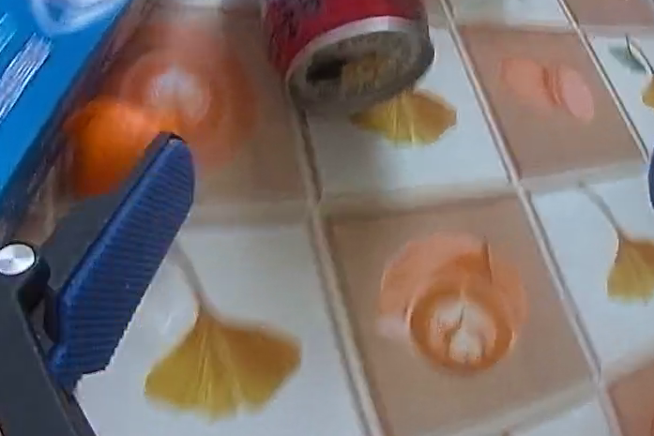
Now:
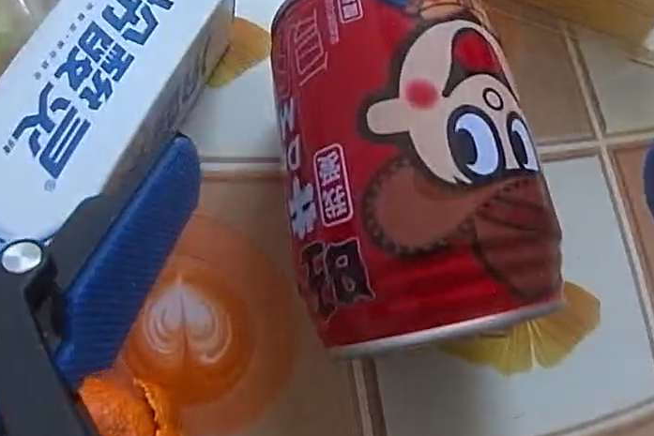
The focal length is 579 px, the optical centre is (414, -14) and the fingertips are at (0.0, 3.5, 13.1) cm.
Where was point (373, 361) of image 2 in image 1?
[307, 125]
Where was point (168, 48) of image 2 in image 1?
out of view
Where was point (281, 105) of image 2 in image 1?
out of view
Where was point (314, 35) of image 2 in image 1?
out of view
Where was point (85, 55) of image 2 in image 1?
out of view
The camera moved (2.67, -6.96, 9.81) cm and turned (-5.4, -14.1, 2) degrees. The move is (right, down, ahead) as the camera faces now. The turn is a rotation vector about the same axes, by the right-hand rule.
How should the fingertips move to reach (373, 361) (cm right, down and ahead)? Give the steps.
Match in image 1: (307, 125)
Lens distortion: too large to triangulate
Estimated depth ≈ 13.7 cm
Right of the camera ≈ -1.1 cm
Down from the camera ≈ 10.5 cm
Offset = (right, down, depth) - fingertips = (-1.1, 10.5, 13.7) - (0.0, 3.5, 13.1) = (-1.1, 7.0, 0.6) cm
Between the fingers? no
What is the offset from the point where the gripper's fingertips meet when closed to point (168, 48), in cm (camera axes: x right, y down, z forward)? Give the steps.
Match in image 1: out of view, so can't triangulate
Estimated depth ≈ 14.8 cm
Right of the camera ≈ -6.8 cm
Down from the camera ≈ 1.7 cm
Offset = (right, down, depth) - fingertips = (-6.8, 1.7, 14.8) - (0.0, 3.5, 13.1) = (-6.8, -1.8, 1.7) cm
Between the fingers? no
